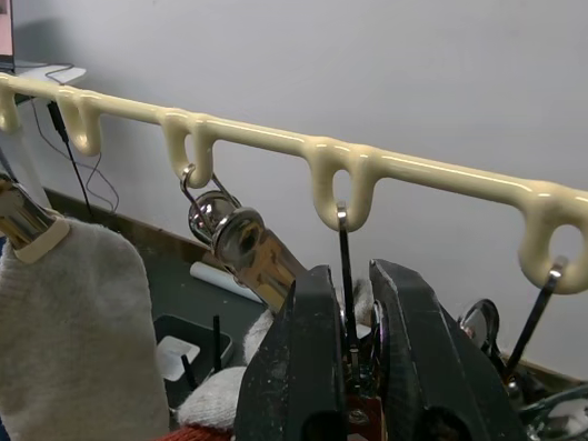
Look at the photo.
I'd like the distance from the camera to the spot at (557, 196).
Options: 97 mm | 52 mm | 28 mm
97 mm

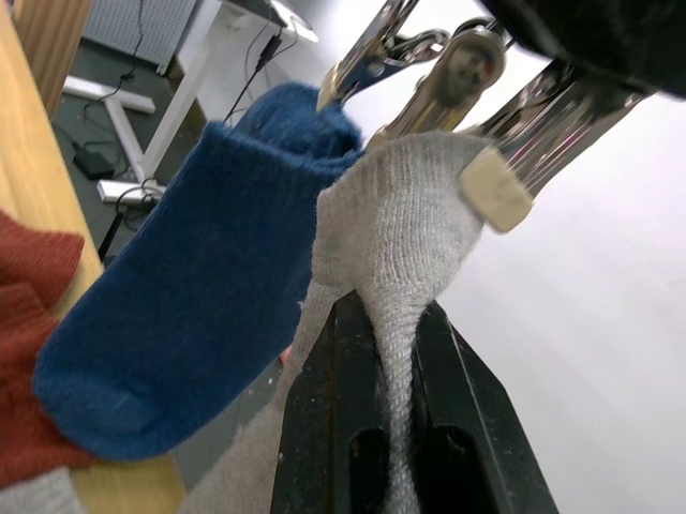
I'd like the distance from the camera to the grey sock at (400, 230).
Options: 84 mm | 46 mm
84 mm

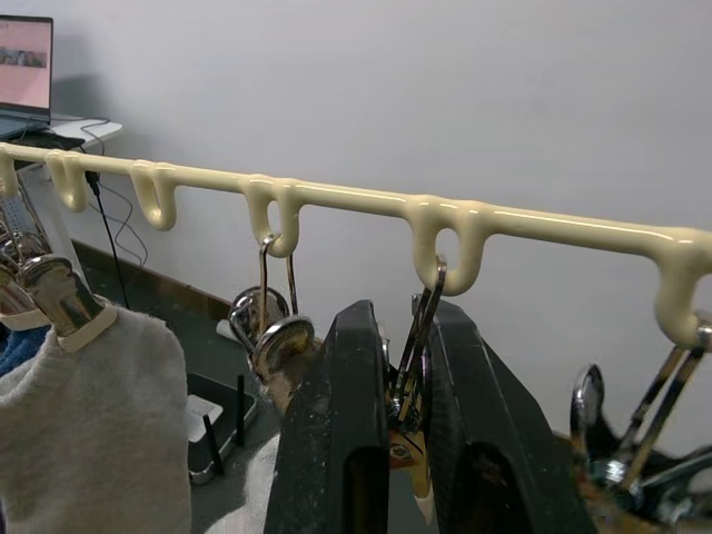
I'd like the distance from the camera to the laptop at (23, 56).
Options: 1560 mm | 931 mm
931 mm

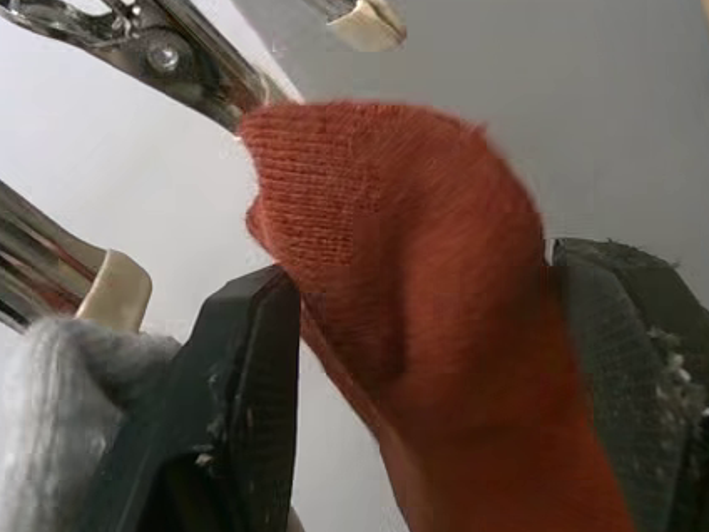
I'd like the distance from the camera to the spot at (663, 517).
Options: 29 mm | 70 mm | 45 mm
70 mm

